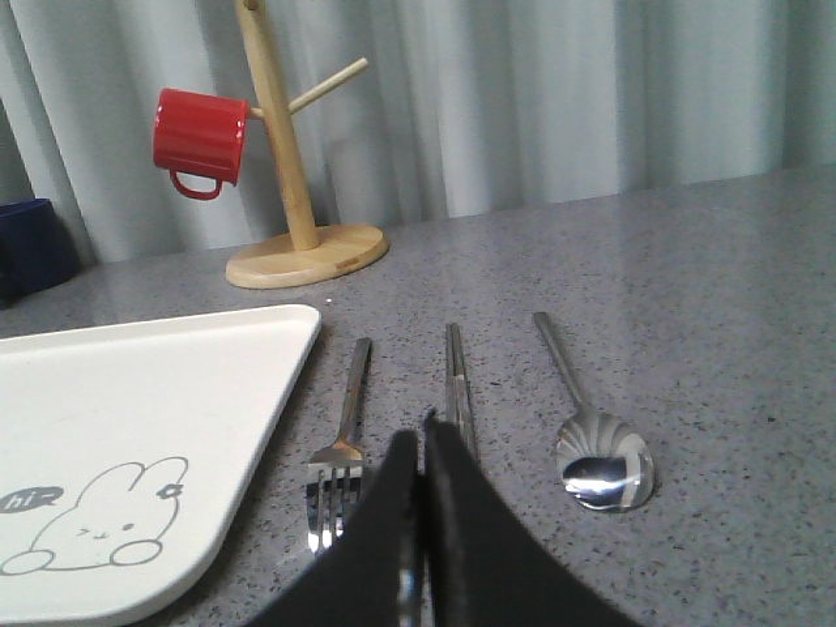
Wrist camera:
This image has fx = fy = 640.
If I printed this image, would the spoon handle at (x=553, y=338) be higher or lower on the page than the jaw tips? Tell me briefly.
In the image, the spoon handle at (x=553, y=338) appears higher than the jaw tips.
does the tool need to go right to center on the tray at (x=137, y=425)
No.
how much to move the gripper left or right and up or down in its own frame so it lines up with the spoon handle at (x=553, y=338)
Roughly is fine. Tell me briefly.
Move 3 inches right and 3 inches down.
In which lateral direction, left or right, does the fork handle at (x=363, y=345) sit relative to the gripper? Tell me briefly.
I'm going with left.
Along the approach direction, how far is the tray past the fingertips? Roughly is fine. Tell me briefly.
Around 8 inches forward.
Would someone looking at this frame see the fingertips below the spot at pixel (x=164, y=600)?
No.
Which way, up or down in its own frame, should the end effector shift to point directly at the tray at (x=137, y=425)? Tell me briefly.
Shift down.
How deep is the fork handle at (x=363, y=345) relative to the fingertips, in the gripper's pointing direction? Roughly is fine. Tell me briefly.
It's 11 inches.
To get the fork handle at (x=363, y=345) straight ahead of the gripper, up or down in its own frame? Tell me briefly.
Move down.
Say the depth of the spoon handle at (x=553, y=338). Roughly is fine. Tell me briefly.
15 inches or so.
